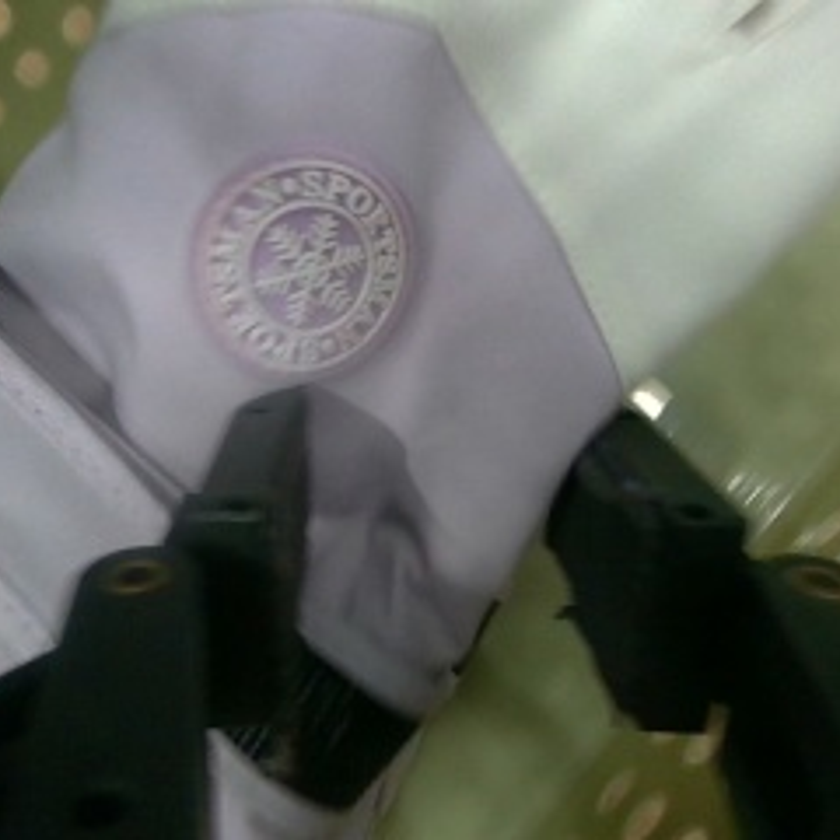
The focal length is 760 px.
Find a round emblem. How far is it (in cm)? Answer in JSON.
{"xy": [302, 239], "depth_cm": 8.9}
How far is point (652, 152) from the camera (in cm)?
8.3
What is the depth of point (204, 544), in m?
0.072
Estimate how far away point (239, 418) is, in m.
0.091
